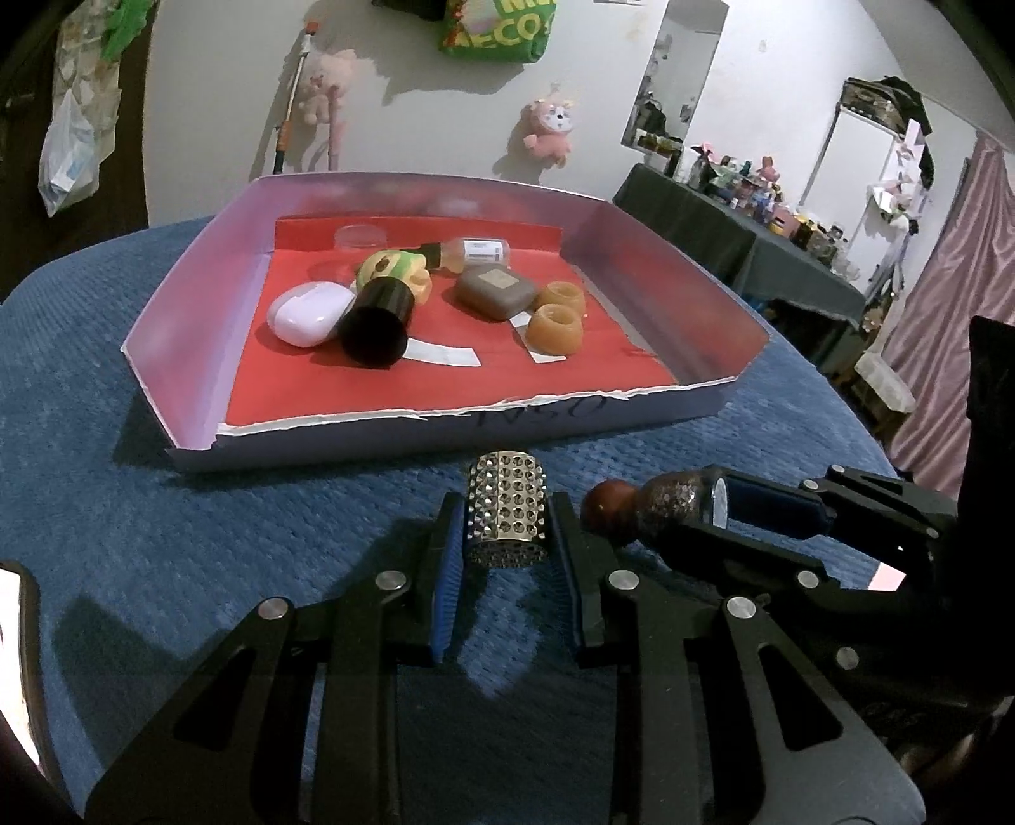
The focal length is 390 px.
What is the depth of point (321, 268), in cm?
25.9
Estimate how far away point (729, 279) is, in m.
0.975
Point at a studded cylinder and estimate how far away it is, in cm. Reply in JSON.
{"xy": [508, 513], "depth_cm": 11.0}
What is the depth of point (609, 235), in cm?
33.2
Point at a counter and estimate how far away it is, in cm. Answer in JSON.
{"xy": [189, 539], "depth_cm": 11.0}
